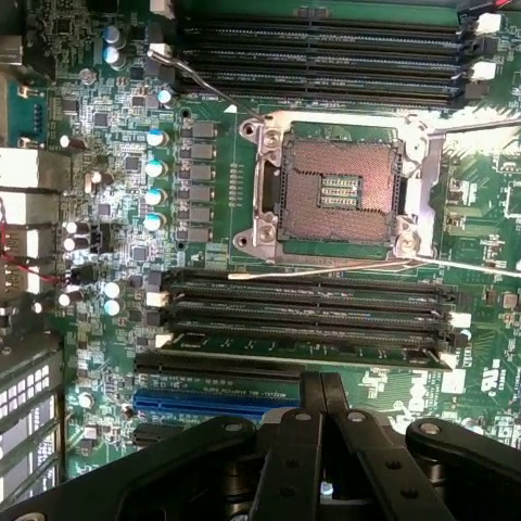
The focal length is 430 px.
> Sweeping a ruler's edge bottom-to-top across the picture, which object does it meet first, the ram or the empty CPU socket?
The ram
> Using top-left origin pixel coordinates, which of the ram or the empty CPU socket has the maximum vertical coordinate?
The ram
